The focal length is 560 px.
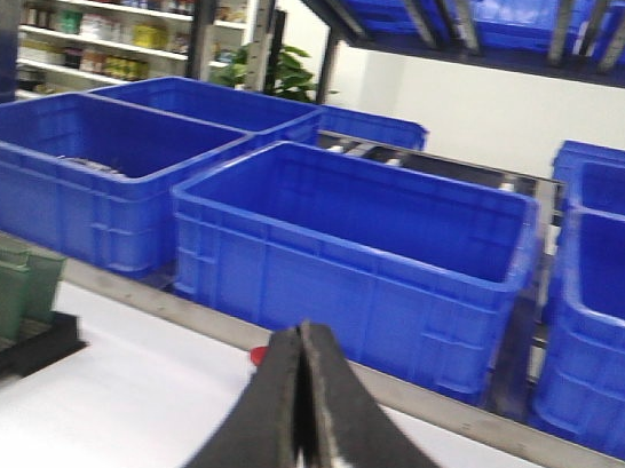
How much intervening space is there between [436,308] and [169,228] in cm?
40.7

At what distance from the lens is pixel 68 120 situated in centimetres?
110.4

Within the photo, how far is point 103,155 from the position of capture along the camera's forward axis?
1121mm

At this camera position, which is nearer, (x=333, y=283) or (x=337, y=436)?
(x=337, y=436)

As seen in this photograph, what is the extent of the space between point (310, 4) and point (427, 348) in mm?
1681

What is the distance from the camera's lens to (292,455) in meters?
0.075

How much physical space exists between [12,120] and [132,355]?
577 mm

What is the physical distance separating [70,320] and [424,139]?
5.984 ft

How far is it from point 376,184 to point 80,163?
0.588 m

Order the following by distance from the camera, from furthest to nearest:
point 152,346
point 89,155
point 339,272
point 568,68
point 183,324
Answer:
point 568,68 → point 89,155 → point 183,324 → point 152,346 → point 339,272

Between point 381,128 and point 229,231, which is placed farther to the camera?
point 381,128

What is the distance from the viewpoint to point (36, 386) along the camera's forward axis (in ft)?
1.886

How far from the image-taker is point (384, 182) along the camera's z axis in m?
0.909

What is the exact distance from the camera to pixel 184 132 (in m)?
1.024

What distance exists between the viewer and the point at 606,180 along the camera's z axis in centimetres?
106.7

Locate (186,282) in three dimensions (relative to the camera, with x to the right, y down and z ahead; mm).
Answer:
(-168, 64, 743)

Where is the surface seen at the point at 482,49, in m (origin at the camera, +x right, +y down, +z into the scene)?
(0.677, -0.736, 2.270)

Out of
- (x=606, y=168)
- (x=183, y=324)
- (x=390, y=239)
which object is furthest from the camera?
(x=606, y=168)

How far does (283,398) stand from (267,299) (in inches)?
24.26

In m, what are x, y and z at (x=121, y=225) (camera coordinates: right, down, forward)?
(-0.257, -0.011, 0.751)

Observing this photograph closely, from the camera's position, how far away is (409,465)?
6.9cm

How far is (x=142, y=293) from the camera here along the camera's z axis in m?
0.766
